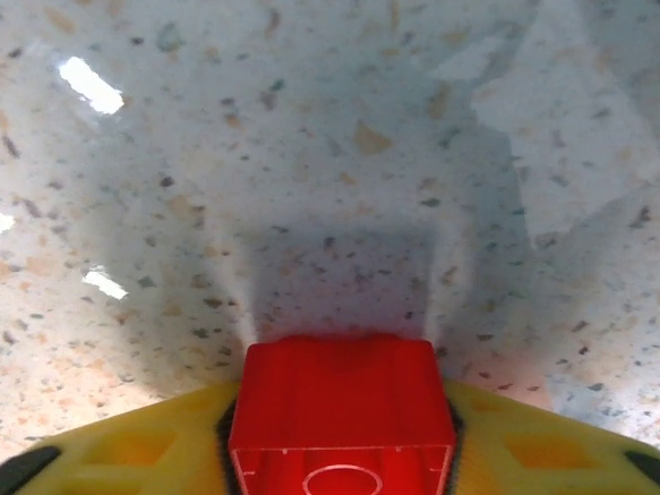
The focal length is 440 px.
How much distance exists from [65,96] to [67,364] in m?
0.055

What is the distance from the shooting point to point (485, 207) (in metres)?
0.066

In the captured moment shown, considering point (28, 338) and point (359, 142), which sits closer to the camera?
point (359, 142)

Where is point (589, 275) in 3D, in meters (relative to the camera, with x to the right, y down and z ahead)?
(0.044, 0.005, 0.074)

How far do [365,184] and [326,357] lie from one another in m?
0.032

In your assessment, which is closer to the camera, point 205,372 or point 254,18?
point 254,18

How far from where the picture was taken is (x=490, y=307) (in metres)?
0.078

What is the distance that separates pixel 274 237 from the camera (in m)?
0.069

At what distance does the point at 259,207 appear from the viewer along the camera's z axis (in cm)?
6.6

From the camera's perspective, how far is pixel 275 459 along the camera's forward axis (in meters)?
0.077

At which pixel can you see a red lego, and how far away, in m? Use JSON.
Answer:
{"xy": [339, 417], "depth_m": 0.067}

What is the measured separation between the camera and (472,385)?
0.296 ft

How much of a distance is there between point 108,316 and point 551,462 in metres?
0.077

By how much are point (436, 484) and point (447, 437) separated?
0.042ft

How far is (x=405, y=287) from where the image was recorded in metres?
0.075

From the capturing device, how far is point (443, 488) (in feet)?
0.235

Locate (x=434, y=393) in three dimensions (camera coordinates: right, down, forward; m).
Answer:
(0.017, 0.023, 0.071)
